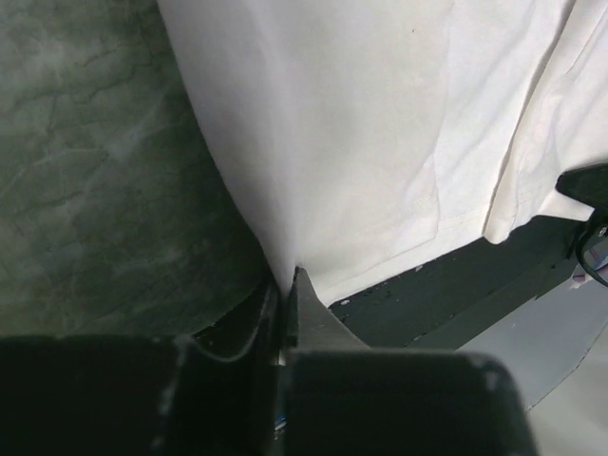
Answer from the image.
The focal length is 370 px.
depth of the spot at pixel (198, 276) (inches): 5
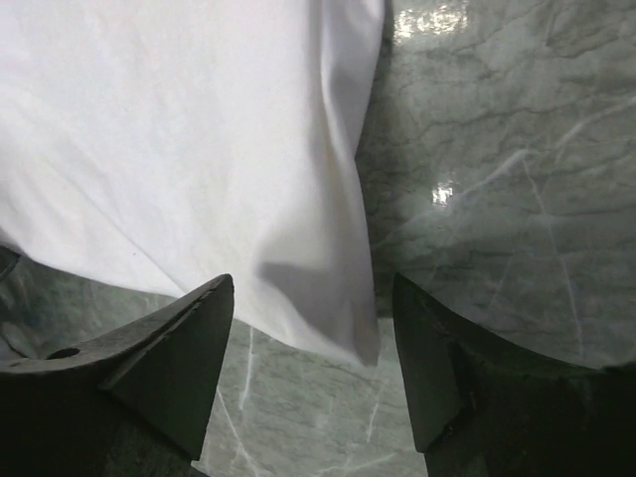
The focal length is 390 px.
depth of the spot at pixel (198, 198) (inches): 6
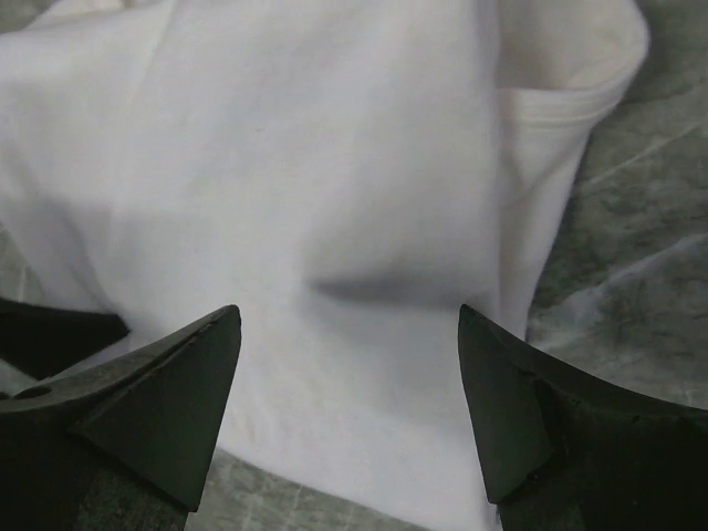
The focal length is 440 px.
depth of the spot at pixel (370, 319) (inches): 6
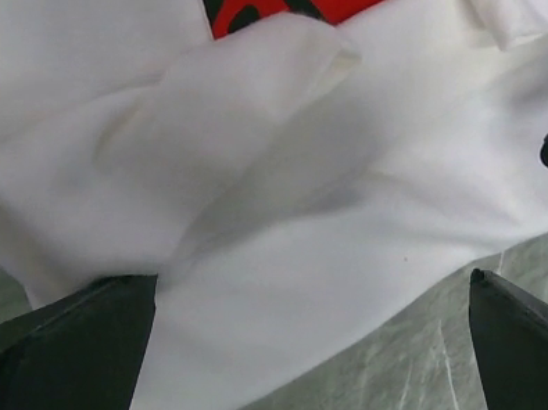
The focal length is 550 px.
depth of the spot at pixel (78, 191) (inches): 5
